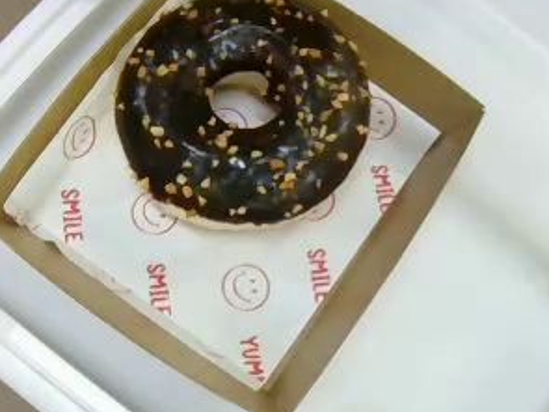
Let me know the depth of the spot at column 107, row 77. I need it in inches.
9.9 inches
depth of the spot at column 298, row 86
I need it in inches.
9.2 inches
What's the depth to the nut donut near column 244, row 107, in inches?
10.4 inches
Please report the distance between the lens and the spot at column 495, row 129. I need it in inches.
11.0 inches
